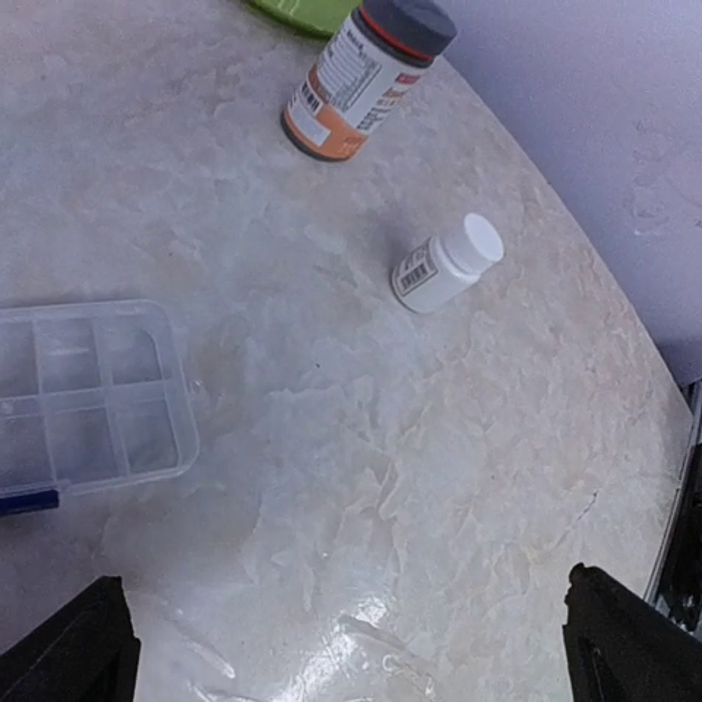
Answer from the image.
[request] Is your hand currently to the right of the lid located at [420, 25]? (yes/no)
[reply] No.
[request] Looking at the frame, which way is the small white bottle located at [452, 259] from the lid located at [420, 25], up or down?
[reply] down
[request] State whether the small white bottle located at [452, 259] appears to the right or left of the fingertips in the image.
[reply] right
